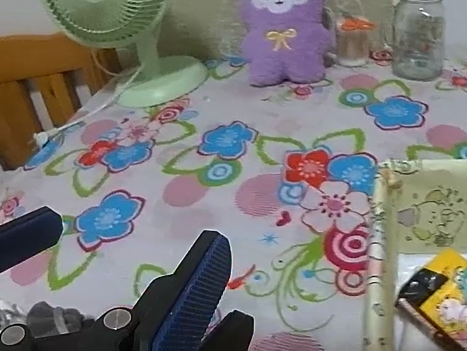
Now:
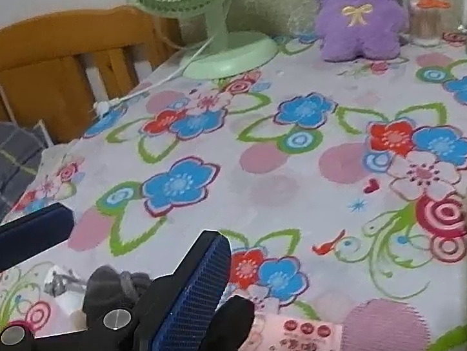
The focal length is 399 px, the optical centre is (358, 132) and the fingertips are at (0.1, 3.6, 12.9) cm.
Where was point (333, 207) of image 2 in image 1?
[246, 240]
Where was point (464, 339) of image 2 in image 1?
out of view
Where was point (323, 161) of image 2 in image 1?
[240, 194]
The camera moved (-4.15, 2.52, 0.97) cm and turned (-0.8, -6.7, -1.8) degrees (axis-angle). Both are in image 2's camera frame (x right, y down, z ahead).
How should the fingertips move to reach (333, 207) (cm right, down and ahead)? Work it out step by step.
Same point in image 1: (246, 240)
Lens distortion: too large to triangulate
Estimated depth ≈ 33.7 cm
Right of the camera = (x - centre x) · depth / focal length = (333 - 358) · 33.7 / 399 = -2.1 cm
Down from the camera = (y - centre y) · depth / focal length = (207 - 132) · 33.7 / 399 = 6.3 cm
Offset = (right, down, depth) - fingertips = (-2.1, 6.3, 33.7) - (0.1, 3.6, 12.9) = (-2.2, 2.7, 20.8) cm
Between the fingers? no
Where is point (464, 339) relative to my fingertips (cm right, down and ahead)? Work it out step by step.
Same point in image 1: out of view, so can't triangulate
Estimated depth ≈ 22.3 cm
Right of the camera ≈ 6.8 cm
Down from the camera ≈ 13.1 cm
Offset = (right, down, depth) - fingertips = (6.8, 13.1, 22.3) - (0.1, 3.6, 12.9) = (6.7, 9.5, 9.4) cm
Between the fingers? no
